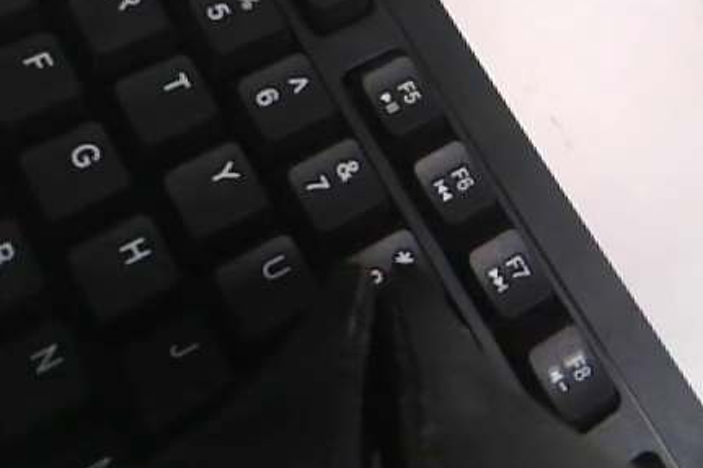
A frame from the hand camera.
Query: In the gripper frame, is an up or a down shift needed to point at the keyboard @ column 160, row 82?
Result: up
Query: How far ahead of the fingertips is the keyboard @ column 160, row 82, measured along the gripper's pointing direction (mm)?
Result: roughly 39 millimetres
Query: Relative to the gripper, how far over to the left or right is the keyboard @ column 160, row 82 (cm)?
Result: left by 3.8 centimetres
